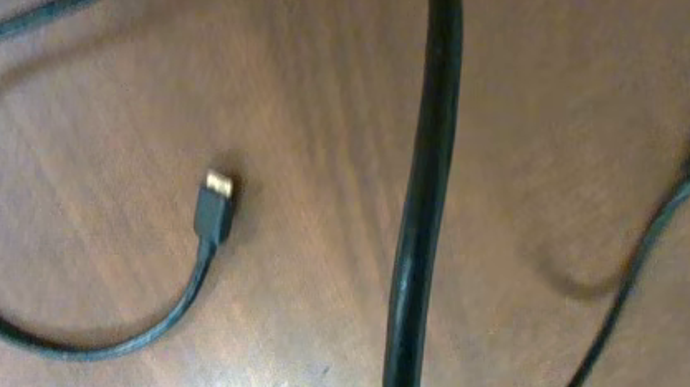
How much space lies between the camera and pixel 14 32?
0.224m

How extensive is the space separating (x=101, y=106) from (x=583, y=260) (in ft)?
0.707

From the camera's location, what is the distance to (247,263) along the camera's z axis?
0.240m

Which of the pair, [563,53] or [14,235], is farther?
[14,235]

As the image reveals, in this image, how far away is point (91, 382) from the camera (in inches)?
9.94

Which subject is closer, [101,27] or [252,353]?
[101,27]

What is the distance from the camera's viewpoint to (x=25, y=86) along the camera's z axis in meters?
0.228

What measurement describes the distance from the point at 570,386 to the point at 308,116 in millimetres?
179

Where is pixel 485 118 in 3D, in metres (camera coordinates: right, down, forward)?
(0.060, -0.032, 0.224)

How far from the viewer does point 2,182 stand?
0.235 m

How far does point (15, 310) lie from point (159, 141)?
0.328 ft

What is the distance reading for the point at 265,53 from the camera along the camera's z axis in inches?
8.76

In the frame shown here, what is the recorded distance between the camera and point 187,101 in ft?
0.745

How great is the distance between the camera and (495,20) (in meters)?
0.217

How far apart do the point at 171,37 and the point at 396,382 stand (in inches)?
7.17

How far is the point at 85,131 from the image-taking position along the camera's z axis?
0.756 ft

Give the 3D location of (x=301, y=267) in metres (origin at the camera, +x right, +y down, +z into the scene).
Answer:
(-0.018, 0.033, 0.239)

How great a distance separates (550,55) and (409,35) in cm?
5.9

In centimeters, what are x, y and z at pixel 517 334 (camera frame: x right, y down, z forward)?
(8.2, 6.7, 24.4)

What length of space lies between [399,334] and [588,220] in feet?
0.589

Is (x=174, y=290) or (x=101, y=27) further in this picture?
(x=174, y=290)
